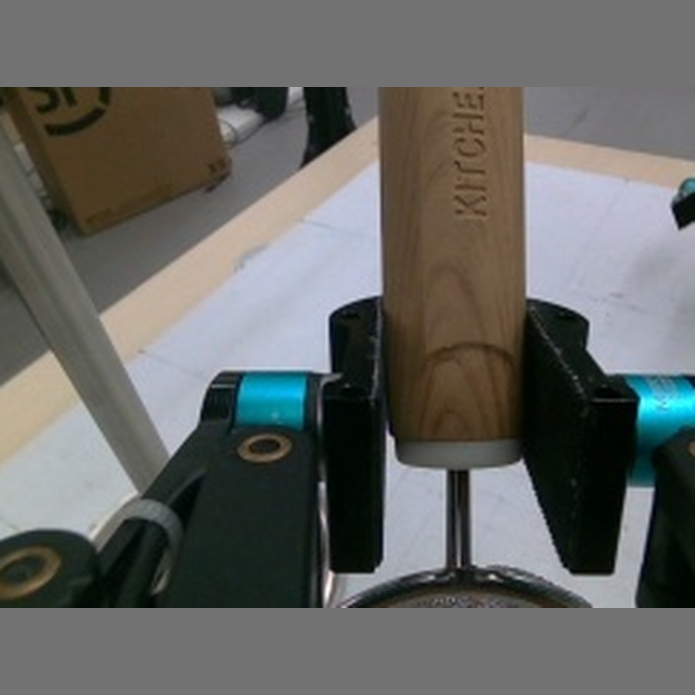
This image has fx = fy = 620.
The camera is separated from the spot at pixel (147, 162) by 1.9 m.
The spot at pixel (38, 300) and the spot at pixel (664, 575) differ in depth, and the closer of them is the spot at pixel (664, 575).
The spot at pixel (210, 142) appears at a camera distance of 2.0 m.
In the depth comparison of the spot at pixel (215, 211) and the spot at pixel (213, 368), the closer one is the spot at pixel (213, 368).
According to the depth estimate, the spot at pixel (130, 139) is 1.8 m from the camera.
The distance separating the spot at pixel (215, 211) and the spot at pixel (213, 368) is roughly 1.6 m.
